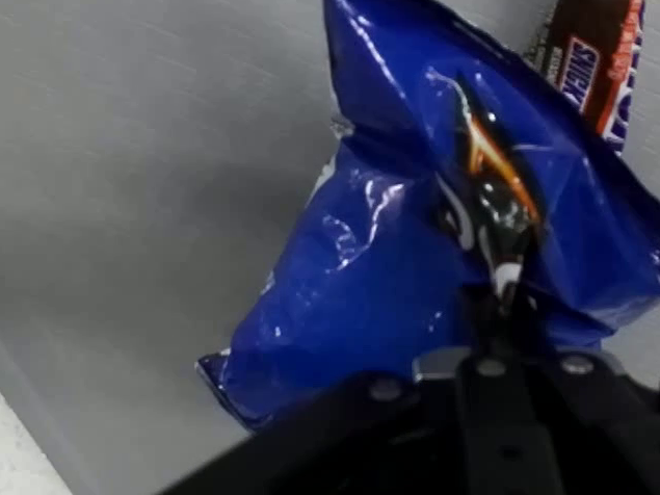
Guess how far the blue packet at (x=389, y=241) is from the lens. Reply in plain English.
Answer:
Estimated at 15.5 cm.
The spot at pixel (x=203, y=200) is how far from the camera? Reply in plain English.
Answer:
Around 26.3 cm.
Which sits closer to the camera, the spot at pixel (x=655, y=434) or the spot at pixel (x=176, y=159), in this frame? Reply in plain English.
Answer:
It's the spot at pixel (x=655, y=434).
Is the spot at pixel (x=523, y=387) at a shallower depth than the spot at pixel (x=94, y=292)?
Answer:
Yes.
Distance from camera to the spot at pixel (x=151, y=174): does it exceed 11 cm?
Answer:
Yes.
